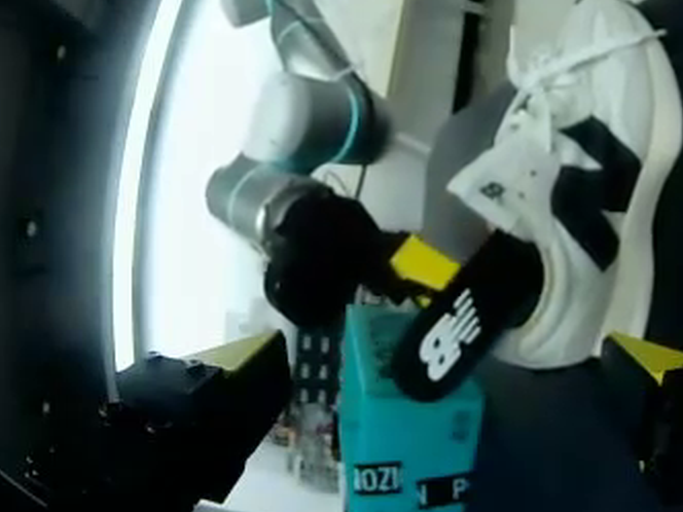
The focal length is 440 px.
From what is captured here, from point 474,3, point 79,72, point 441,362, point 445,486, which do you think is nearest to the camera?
point 441,362

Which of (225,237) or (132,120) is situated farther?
(225,237)

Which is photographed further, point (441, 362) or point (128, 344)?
point (128, 344)

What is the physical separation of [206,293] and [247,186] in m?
3.073

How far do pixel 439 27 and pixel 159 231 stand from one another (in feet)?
9.034

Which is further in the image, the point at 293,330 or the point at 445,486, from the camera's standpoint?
the point at 293,330

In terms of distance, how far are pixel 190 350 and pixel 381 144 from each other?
3297 mm

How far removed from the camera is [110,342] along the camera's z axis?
2948 millimetres

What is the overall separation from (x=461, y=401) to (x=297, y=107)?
0.403 meters

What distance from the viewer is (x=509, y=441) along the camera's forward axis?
440 mm

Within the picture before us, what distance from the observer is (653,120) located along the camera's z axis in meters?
0.211

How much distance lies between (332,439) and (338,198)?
3312 mm

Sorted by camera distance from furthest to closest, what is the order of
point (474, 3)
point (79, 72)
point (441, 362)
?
1. point (474, 3)
2. point (79, 72)
3. point (441, 362)

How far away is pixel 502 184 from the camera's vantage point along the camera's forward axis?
253 millimetres

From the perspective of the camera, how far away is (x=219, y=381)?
8.6 cm

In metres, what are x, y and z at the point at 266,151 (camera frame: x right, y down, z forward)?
(-0.089, -0.116, 0.486)

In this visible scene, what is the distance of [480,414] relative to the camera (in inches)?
20.34

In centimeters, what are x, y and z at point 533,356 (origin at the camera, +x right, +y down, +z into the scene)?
(12.5, 7.3, 26.9)

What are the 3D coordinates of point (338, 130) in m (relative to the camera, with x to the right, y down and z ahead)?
(-0.006, -0.150, 0.512)

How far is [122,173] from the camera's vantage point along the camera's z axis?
2778 millimetres

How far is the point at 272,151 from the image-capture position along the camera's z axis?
1.585ft

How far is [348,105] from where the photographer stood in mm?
519

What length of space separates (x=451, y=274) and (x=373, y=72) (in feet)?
10.324
